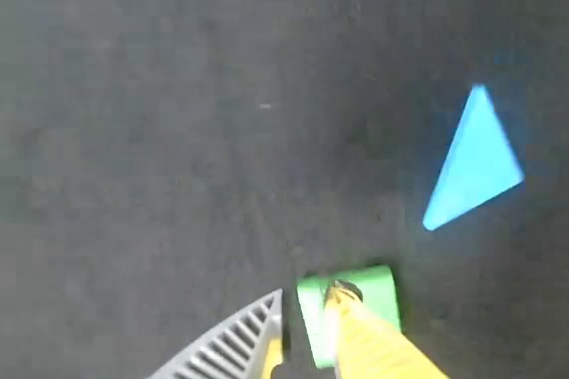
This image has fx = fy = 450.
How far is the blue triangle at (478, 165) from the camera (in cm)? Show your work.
Real size ≈ 2.5 cm
Endpoints: (447, 154), (520, 182)
Size in pixels = √((520 - 447)² + (182 - 154)²) = 78 px
Depth = focal length × real size / size in pixels = 450 × 2.5 / 78 = 14.4 cm
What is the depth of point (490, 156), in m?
0.14
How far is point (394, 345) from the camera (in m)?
0.11
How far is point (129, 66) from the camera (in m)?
0.14
